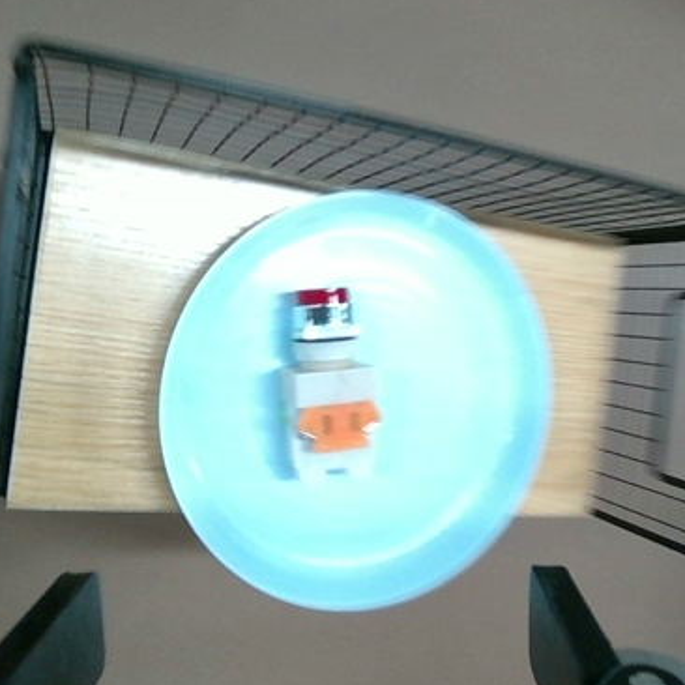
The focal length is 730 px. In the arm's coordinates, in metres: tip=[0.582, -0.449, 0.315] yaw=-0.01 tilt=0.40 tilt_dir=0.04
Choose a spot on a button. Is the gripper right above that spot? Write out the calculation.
Button: at (324, 388)
Going straight down, the gripper lands at: (195, 436)
Gap right in the picture ≈ 0.052 m
Gap up in the picture ≈ 0.021 m
Picture right, in the arm's axes = (cos(yaw), sin(yaw)) = (cos(-0.01), sin(-0.01)) = (1.000, -0.010)
Picture up, in the arm's axes = (-sin(yaw), cos(yaw)) = (0.010, 1.000)
Move = gap right * picture right + gap up * picture up = 0.052 * (1.000, -0.010) + 0.021 * (0.010, 1.000) = (0.052, 0.020) m
Target = tip + move = (0.582, -0.449) + (0.052, 0.020) = (0.634, -0.429) m
Length of the move = sqrt(0.052^2 + 0.020^2) = 0.056 m
Lined up (within 0.02 m)? 0.056 >= 0.02, so no
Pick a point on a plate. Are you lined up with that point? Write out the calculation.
Plate: at (455, 399)
Going straight down, the gripper lands at: (195, 436)
Gap right in the picture ≈ 0.129 m
Gap up in the picture ≈ 0.004 m
Picture right, in the arm's axes = (cos(yaw), sin(yaw)) = (cos(-0.01), sin(-0.01)) = (1.000, -0.010)
Picture up, in the arm's axes = (-sin(yaw), cos(yaw)) = (0.010, 1.000)
Move = gap right * picture right + gap up * picture up = 0.129 * (1.000, -0.010) + 0.004 * (0.010, 1.000) = (0.129, 0.003) m
Target = tip + move = (0.582, -0.449) + (0.129, 0.003) = (0.711, -0.446) m
Length of the move = sqrt(0.129^2 + 0.003^2) = 0.129 m
Lined up (within 0.02 m)? 0.129 >= 0.02, so no
